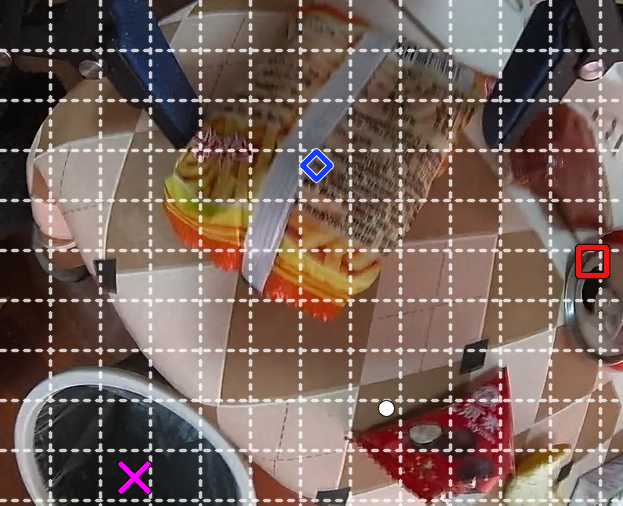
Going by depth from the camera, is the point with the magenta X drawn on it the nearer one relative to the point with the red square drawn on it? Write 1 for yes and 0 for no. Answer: 0
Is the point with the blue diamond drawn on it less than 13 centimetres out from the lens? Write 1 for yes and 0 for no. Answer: 1
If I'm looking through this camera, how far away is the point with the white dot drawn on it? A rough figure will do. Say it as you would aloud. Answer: Thirteen centimetres
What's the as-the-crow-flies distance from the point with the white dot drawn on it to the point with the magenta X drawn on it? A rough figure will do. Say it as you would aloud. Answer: Forty-five centimetres
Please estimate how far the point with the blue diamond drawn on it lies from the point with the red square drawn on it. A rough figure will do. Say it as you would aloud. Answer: Thirteen centimetres
